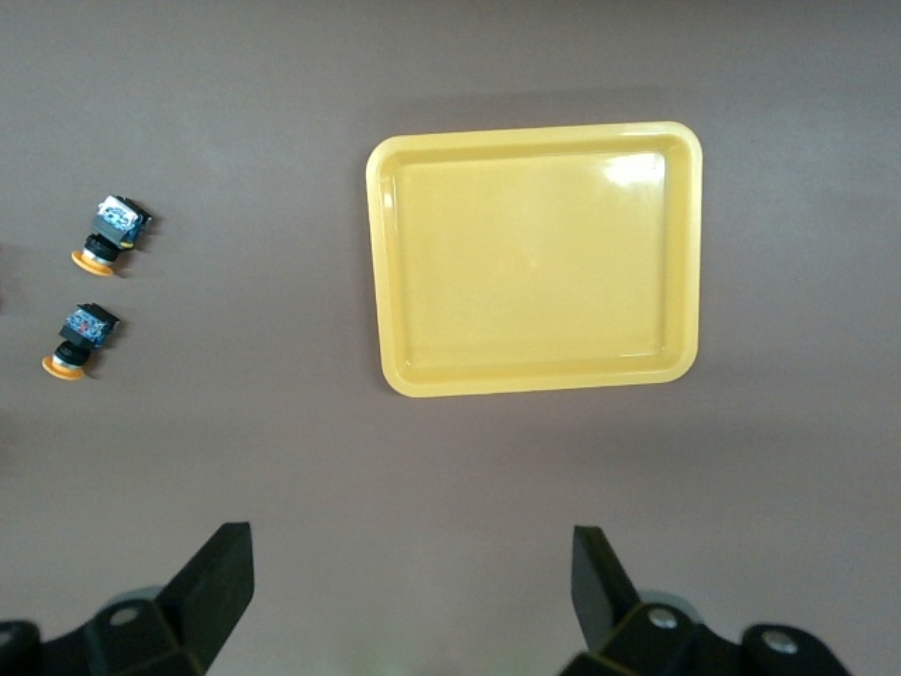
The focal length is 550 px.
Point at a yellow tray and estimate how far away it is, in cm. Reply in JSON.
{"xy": [537, 252], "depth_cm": 57.7}
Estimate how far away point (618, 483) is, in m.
0.625
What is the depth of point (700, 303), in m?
0.588
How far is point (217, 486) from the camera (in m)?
0.622
